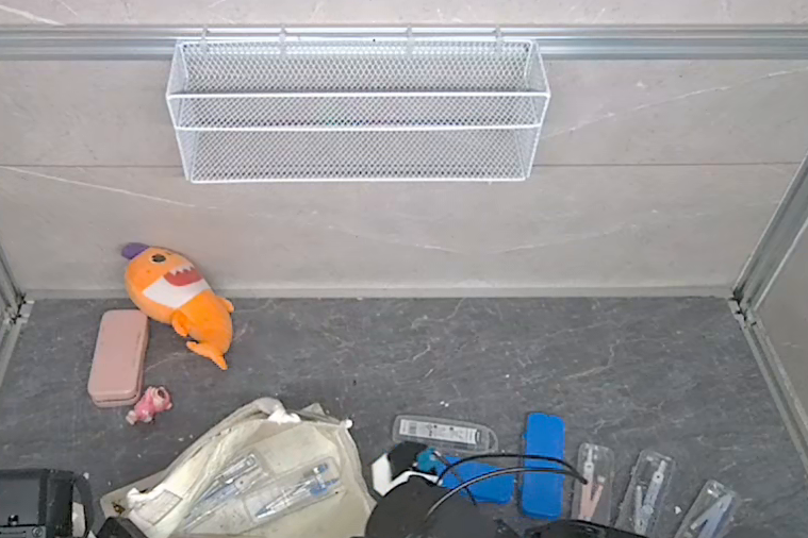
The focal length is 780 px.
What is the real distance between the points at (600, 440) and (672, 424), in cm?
11.1
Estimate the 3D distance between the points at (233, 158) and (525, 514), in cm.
58.2
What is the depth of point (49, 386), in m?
1.122
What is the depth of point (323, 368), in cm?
114.5
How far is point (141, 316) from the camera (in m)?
1.165
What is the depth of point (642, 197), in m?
1.137
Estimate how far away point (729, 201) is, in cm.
114.3
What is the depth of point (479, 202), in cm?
114.0
